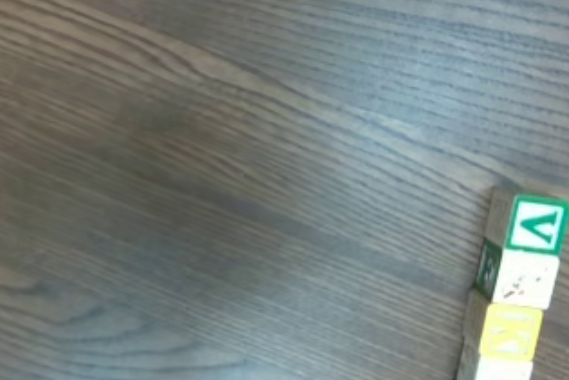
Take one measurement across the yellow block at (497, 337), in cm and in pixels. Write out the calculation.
True size ≈ 3.0 cm
Opposite edges: (493, 358), (506, 305)
Apparent size = √((506 − 493)² + (358 − 305)²) = 55 px
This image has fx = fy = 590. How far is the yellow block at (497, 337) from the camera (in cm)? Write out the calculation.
Distance from the camera = focal length × true size / apparent size = 590 × 3.0 / 55 = 32.2 cm
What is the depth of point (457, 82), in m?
0.32
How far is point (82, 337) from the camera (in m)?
0.36
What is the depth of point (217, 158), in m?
0.34
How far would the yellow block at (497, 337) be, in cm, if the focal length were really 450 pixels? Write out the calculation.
Distance from the camera = focal length × true size / apparent size = 450 × 3.0 / 55 = 24.5 cm
